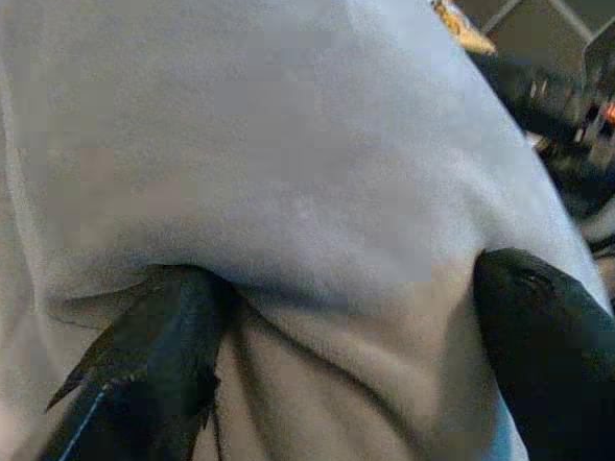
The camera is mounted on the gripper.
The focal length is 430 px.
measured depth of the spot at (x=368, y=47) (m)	0.098
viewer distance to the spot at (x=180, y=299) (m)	0.075
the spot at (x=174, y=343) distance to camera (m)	0.069
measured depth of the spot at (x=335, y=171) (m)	0.087
